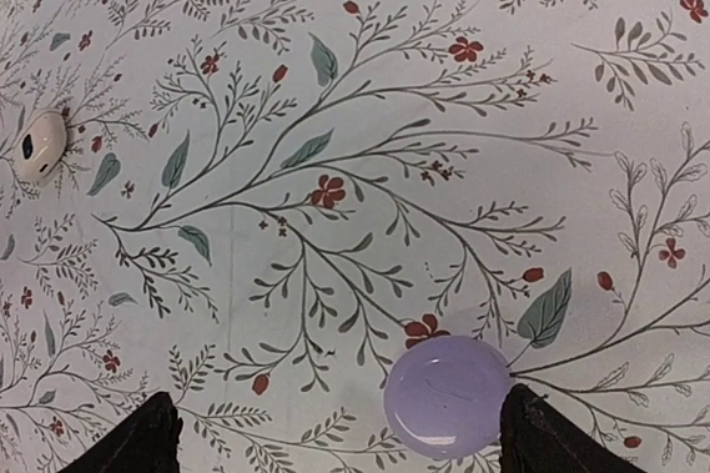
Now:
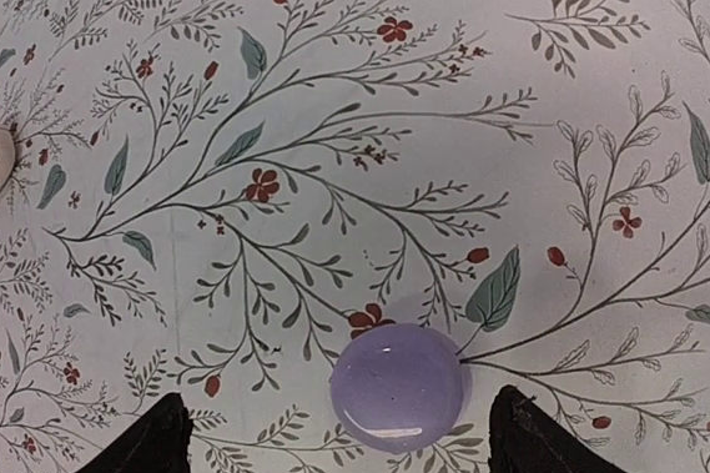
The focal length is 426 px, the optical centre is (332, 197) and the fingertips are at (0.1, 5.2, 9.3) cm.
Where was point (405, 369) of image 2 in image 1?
[458, 379]
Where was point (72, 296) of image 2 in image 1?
[119, 285]
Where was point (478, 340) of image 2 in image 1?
[527, 355]
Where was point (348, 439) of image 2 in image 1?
[392, 444]
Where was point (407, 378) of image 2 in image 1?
[459, 388]
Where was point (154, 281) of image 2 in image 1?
[208, 277]
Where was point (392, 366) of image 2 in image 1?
[445, 375]
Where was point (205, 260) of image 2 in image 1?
[264, 260]
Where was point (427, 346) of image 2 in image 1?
[479, 358]
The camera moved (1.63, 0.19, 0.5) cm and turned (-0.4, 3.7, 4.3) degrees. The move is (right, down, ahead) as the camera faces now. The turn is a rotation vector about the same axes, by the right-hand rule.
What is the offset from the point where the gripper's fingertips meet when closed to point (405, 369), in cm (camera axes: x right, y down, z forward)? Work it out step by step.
Same point in image 1: (458, 379)
Lens distortion: too large to triangulate
Depth by eye ≈ 14.0 cm
Right of the camera ≈ 2.6 cm
Down from the camera ≈ 6.1 cm
Offset = (right, down, depth) - fingertips = (2.6, 6.1, 14.0) - (0.1, 5.2, 9.3) = (2.5, 0.9, 4.7) cm
Would closing now pinch that exact spot? no
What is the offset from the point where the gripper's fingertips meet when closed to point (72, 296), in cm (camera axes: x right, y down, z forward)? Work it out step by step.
Same point in image 1: (119, 285)
Lens distortion: too large to triangulate
Depth by eye ≈ 20.7 cm
Right of the camera ≈ -14.8 cm
Down from the camera ≈ 5.7 cm
Offset = (right, down, depth) - fingertips = (-14.8, 5.7, 20.7) - (0.1, 5.2, 9.3) = (-14.9, 0.5, 11.4) cm
Would closing now pinch that exact spot? no
